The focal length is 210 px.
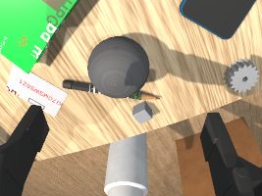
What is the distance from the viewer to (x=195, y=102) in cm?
26.9

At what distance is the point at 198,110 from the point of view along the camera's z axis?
277 mm

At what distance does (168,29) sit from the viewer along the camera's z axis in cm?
20.9

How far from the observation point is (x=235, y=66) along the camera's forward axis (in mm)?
223

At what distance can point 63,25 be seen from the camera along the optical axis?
21.0cm

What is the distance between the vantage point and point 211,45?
21.8 cm

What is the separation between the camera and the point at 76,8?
19.8 centimetres

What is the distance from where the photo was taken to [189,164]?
113.6cm

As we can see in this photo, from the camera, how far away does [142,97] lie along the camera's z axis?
0.835 feet
